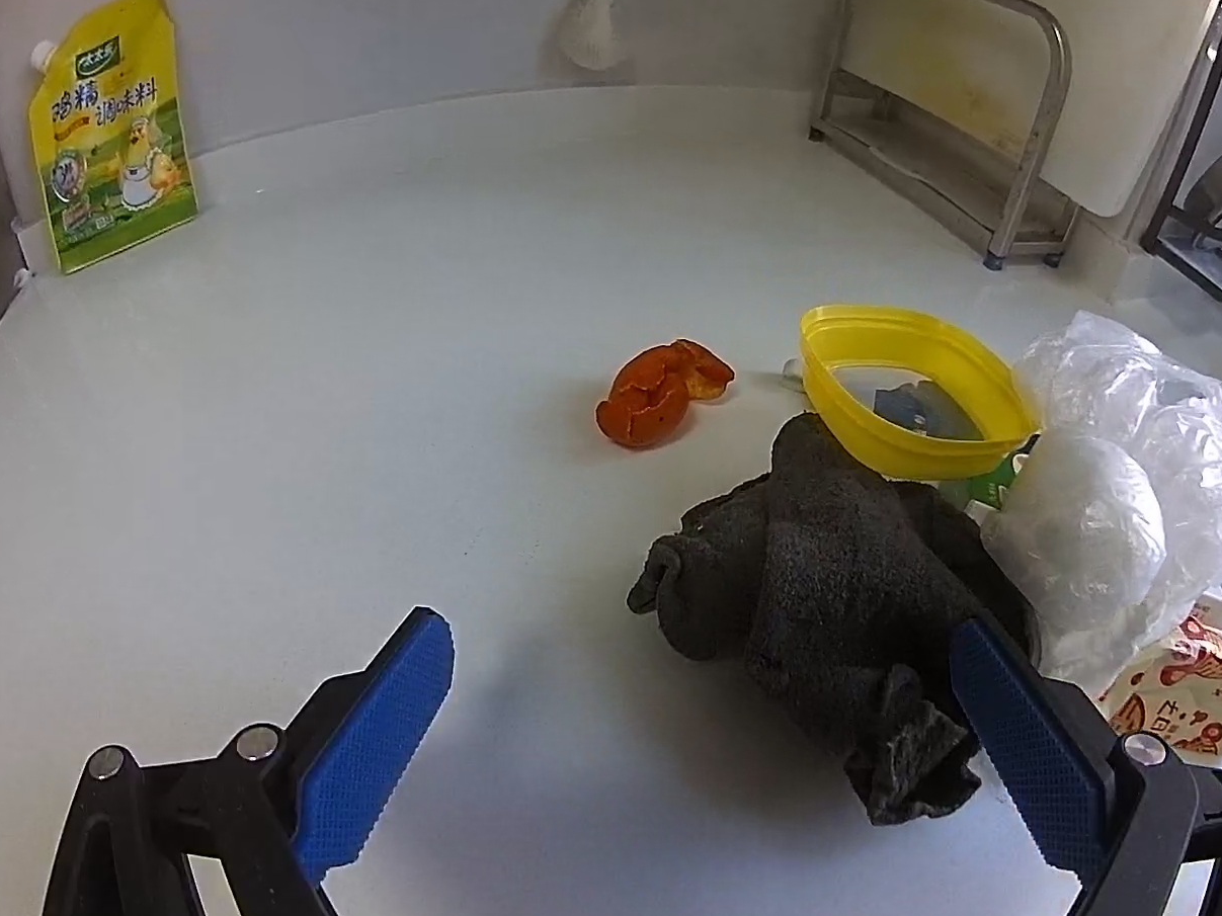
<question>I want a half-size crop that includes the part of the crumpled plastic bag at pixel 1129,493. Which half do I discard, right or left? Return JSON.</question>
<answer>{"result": "left"}</answer>
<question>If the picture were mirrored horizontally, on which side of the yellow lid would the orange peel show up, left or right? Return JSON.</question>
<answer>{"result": "right"}</answer>
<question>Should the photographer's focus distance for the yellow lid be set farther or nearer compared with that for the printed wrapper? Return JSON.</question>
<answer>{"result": "farther"}</answer>
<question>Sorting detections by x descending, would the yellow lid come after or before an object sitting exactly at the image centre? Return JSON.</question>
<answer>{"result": "before"}</answer>
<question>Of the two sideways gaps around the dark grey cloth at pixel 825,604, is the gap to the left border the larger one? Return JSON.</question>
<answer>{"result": "yes"}</answer>
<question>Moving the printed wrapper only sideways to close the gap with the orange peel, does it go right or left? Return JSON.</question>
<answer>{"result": "left"}</answer>
